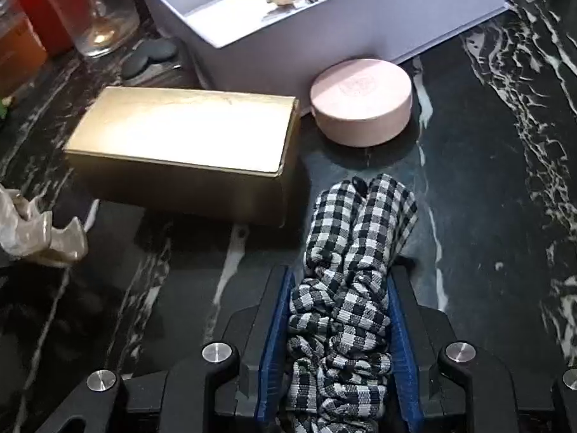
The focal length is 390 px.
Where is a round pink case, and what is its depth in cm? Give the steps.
Position in the image: (362, 108)
Endpoints: (311, 107), (411, 99)
Size in the image = sqrt((411 - 311)**2 + (107 - 99)**2) = 100 px
True size ~ 4.7 cm
Distance from the camera = focal length * true size / size in the image = 390 * 4.7 / 100 = 18.3 cm
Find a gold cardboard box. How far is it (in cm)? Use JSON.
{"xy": [181, 139], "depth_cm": 14.6}
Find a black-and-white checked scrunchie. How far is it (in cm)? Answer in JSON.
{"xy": [353, 248], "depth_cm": 11.6}
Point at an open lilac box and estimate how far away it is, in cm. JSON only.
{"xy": [346, 37], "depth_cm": 19.8}
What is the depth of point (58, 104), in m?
0.280
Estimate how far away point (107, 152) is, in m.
0.141
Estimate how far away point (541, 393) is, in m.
0.066
